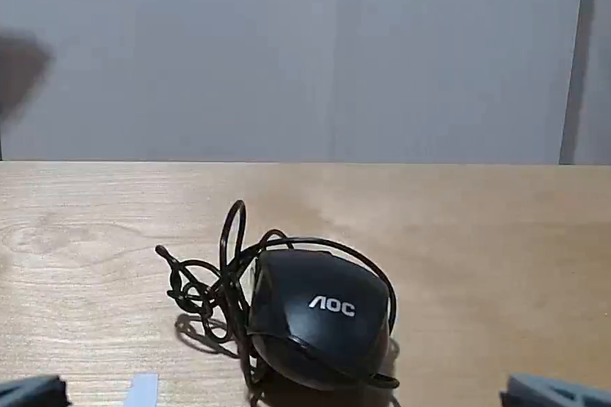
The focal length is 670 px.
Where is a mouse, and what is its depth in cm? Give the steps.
Pixel: (321, 312)
Edges: (248, 318), (393, 318)
Apparent size = 393 - 248 = 145 px
Physical size ~ 5.5 cm
Depth = focal length * physical size / apparent size = 670 * 5.5 / 145 = 25.4 cm
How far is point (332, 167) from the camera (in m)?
0.583
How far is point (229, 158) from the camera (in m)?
1.603
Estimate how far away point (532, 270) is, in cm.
38.8
